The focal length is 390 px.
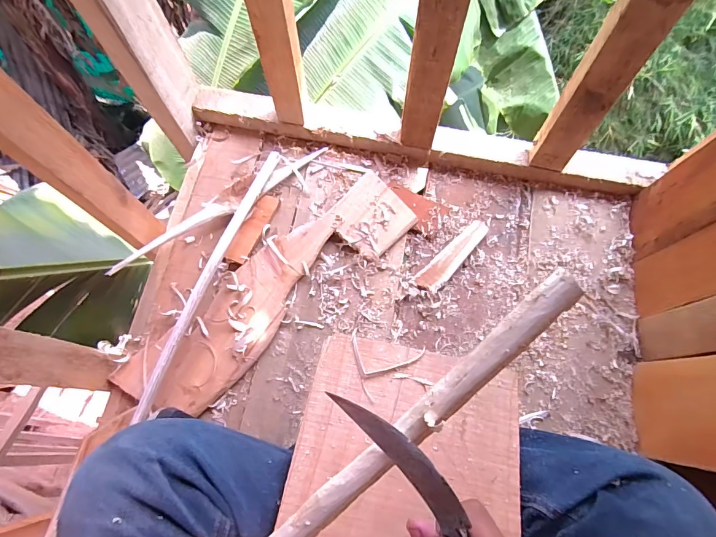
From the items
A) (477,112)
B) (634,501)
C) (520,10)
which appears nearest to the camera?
(634,501)

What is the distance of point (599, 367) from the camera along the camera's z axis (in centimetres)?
53.6

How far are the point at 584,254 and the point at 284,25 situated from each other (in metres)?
0.518

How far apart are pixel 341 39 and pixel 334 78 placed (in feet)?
0.410

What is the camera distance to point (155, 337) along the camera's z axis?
1.792 feet

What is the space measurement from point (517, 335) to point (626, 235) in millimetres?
518

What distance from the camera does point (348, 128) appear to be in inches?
54.11

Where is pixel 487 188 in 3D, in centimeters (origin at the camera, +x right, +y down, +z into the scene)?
(20.9, -12.9, 63.4)

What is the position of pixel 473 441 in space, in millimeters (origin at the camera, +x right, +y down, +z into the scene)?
(105, 158, 358)

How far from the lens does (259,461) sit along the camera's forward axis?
34.8cm

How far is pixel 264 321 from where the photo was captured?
55.1cm

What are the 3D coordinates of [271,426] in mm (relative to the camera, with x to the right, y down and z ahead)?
(-117, 215, 533)

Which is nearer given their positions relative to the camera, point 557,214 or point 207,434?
point 207,434

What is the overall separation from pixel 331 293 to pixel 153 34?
0.425 metres

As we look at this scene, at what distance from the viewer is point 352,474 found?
22.2cm

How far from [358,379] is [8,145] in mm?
388

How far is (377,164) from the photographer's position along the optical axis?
640mm

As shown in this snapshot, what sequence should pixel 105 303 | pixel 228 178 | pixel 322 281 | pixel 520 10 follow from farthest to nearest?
pixel 520 10 → pixel 105 303 → pixel 228 178 → pixel 322 281

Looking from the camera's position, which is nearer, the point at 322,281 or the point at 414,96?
the point at 414,96

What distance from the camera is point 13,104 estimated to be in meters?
0.350

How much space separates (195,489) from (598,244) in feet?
1.984

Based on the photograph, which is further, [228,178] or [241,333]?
[228,178]

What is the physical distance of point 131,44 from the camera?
1.617 ft
